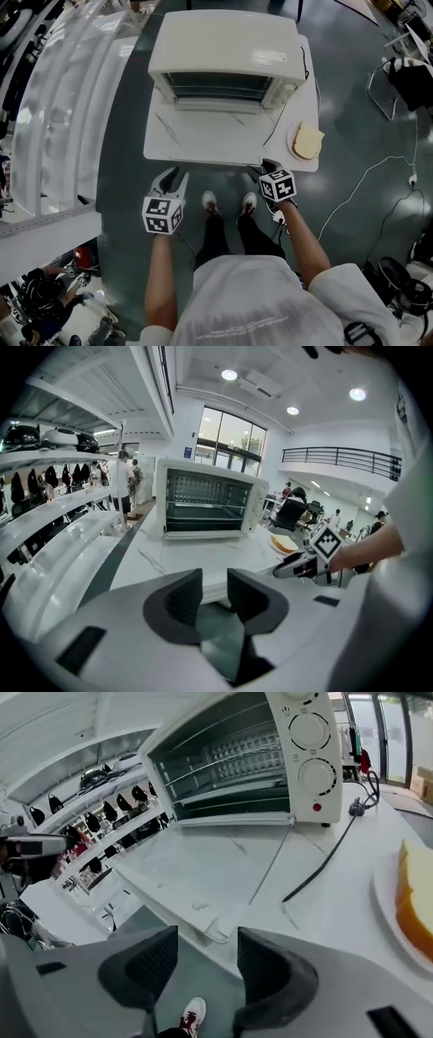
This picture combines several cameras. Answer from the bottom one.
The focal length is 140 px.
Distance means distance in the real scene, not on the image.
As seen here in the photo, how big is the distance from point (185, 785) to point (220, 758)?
164mm

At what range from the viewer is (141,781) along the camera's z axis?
1396 millimetres

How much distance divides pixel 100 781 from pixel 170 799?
1.051m

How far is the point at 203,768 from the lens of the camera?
41.8 cm

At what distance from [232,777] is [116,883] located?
1364mm

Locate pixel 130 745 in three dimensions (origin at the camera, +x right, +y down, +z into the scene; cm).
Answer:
(-95.2, -135.1, 103.9)

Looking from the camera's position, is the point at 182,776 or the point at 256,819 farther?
the point at 182,776

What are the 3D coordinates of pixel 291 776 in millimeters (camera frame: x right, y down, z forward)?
(103, -118, 151)

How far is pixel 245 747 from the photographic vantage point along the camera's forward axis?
0.332m

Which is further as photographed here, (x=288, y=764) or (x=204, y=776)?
(x=204, y=776)

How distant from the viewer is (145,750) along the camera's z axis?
0.253 meters

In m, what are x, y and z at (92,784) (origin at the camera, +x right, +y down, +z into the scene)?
(-1.016, -0.664, 0.749)

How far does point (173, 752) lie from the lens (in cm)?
29.6

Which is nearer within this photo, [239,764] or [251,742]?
[251,742]

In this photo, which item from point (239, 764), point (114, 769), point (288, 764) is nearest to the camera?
point (288, 764)

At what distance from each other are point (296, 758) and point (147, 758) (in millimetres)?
351

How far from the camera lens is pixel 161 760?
0.986 ft

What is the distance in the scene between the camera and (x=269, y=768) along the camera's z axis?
34.0 centimetres

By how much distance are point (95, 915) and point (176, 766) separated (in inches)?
53.27

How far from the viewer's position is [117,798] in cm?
129.7

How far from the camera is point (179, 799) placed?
37.5 centimetres

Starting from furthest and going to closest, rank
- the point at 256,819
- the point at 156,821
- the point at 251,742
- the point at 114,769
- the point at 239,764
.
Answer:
the point at 156,821 → the point at 114,769 → the point at 239,764 → the point at 251,742 → the point at 256,819

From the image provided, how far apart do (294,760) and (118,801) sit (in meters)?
1.844
